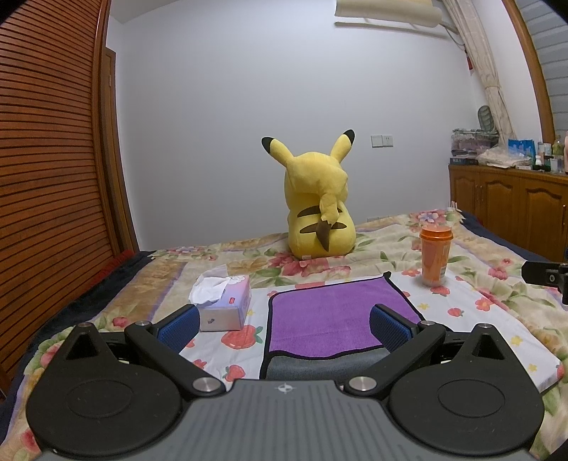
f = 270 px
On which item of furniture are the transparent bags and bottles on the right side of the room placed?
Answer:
They are placed on top of the wooden cabinet.
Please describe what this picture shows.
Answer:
The picture shows a black two-fingered gripper in front of a floral-patterned surface that holds a yellow plush toy, a purple cloth, an orange container and a tissue box, in a room with pale walls and a wooden cabinet.
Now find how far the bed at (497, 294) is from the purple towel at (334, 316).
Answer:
41.4 cm
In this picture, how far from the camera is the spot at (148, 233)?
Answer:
189.0 cm
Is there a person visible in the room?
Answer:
No, there is not.
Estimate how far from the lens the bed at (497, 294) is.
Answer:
47.7 cm
